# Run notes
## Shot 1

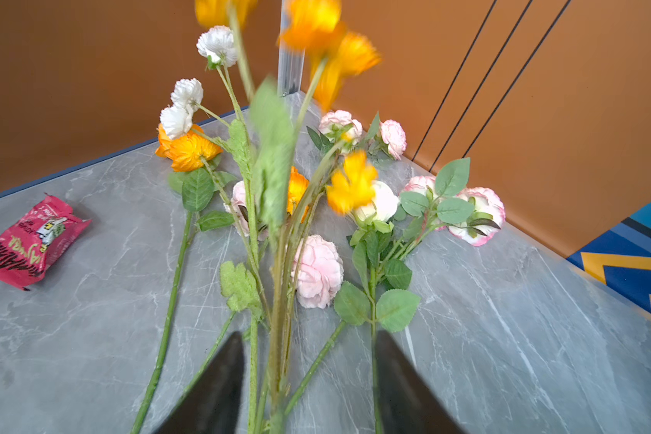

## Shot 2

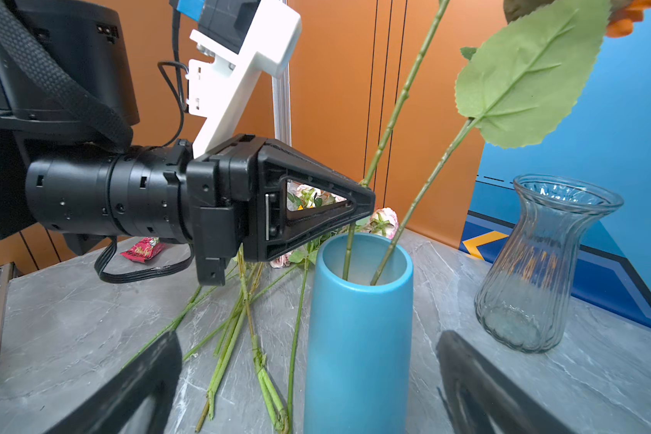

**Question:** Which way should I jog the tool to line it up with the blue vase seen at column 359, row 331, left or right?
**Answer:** right

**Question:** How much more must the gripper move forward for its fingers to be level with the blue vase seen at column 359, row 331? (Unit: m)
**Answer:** 0.054 m

